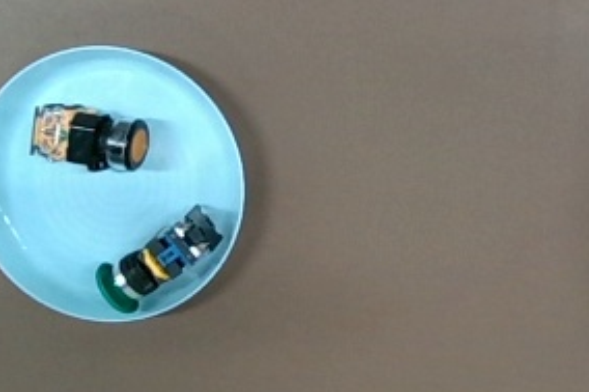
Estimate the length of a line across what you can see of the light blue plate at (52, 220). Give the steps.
Actual span ≈ 18.3 cm
Opposite edges: (105, 46), (105, 320)
Apparent span = 320 - 46 = 274 px
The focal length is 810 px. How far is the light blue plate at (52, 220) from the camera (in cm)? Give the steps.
Distance = focal length · actual span / apparent span = 810 · 18.3 / 274 = 54.1 cm
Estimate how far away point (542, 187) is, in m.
0.54
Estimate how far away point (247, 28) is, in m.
0.54
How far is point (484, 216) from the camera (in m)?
0.55
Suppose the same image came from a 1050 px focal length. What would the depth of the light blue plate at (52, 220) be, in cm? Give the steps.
Distance = focal length · actual span / apparent span = 1050 · 18.3 / 274 = 70.1 cm
